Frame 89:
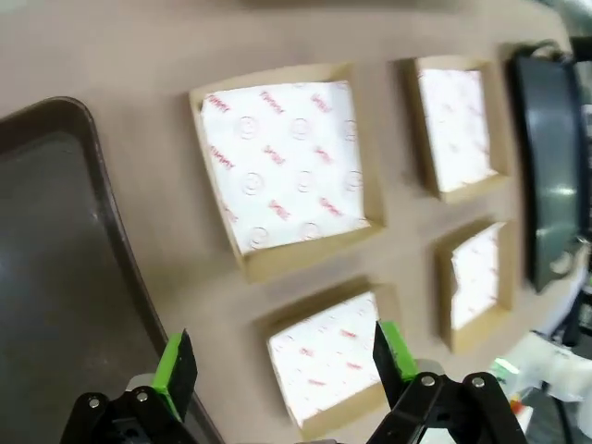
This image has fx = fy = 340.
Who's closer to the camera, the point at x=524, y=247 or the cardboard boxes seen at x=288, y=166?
The cardboard boxes seen at x=288, y=166

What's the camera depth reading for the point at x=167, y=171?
Around 23.9 cm

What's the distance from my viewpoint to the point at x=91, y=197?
Around 21.7 cm

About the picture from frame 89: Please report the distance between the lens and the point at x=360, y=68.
Around 28.4 cm

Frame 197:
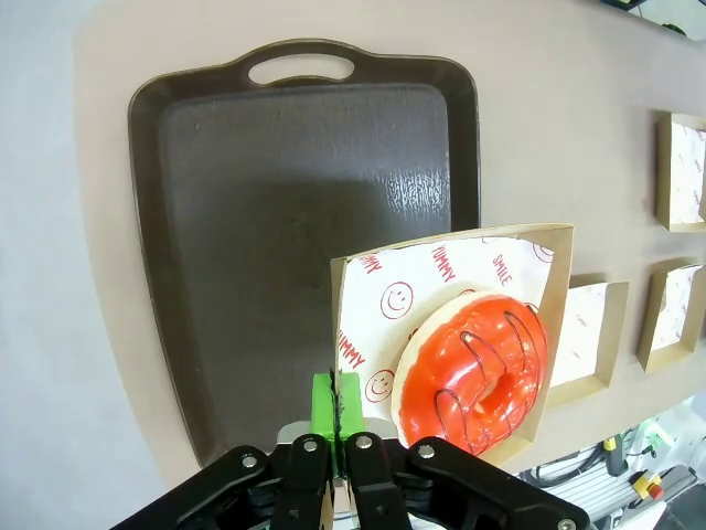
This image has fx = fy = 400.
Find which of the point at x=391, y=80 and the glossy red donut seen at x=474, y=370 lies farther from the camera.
The point at x=391, y=80

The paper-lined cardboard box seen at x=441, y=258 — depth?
Around 16.5 cm

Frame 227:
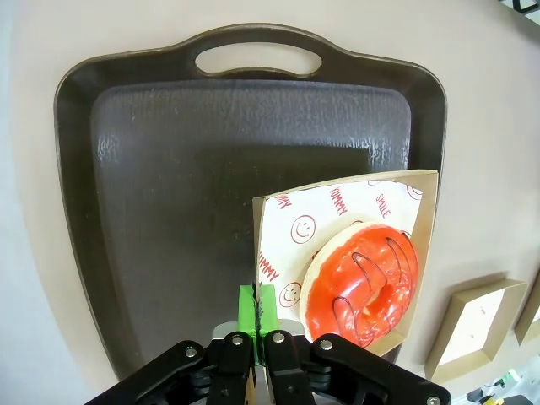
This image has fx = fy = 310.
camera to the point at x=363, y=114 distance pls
Around 22.5 cm

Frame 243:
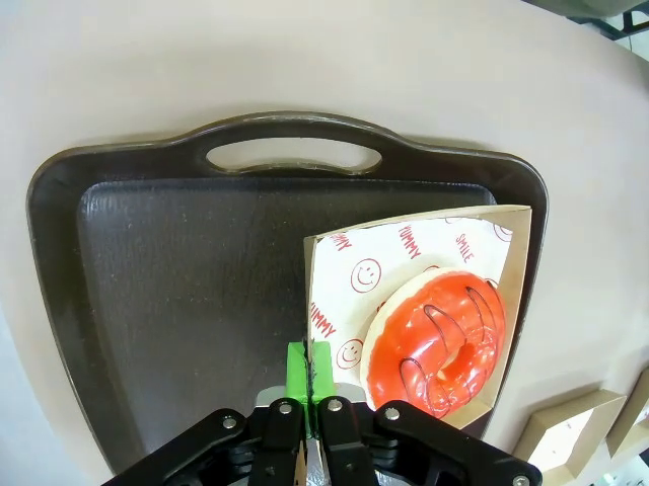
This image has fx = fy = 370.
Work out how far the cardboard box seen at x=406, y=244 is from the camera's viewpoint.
Around 16.5 cm

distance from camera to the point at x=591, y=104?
Around 20.1 cm

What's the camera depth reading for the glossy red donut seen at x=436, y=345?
Around 16.4 cm

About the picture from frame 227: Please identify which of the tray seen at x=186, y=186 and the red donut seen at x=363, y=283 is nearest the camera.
The red donut

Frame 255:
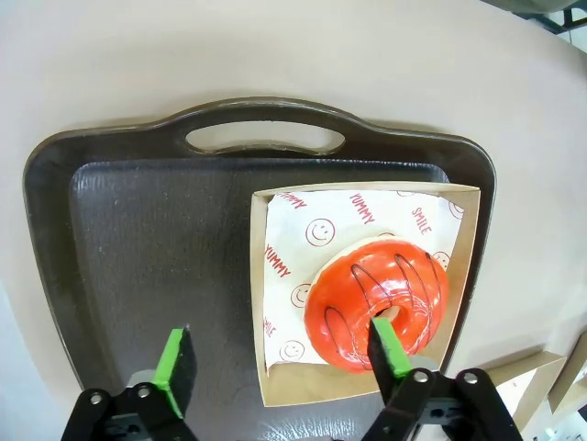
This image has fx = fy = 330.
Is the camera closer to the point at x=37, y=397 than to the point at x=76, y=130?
No

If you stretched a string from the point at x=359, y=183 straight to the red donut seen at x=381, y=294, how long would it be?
Around 6.3 cm

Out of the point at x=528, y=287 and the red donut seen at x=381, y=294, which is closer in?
The red donut seen at x=381, y=294

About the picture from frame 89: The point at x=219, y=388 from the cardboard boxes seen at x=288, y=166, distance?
Around 20.9 cm

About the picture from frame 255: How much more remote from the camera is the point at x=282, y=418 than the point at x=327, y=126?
Around 9.6 cm

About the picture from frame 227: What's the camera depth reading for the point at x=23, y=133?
Around 19.2 cm

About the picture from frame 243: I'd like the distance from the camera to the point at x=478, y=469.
Around 7.0 cm

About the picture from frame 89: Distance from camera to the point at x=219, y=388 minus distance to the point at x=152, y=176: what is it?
Around 4.9 cm

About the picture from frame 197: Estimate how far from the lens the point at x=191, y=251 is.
Around 33.2 cm

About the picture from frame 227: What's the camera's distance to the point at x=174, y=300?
Around 25.2 cm

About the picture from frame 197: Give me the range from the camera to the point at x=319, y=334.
Around 37.1 cm

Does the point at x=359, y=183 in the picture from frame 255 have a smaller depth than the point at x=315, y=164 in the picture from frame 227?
Yes

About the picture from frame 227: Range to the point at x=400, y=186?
Around 18.1 cm

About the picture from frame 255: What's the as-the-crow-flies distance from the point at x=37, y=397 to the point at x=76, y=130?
Around 27.0 cm

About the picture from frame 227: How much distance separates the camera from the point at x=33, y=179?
Around 20.5 cm

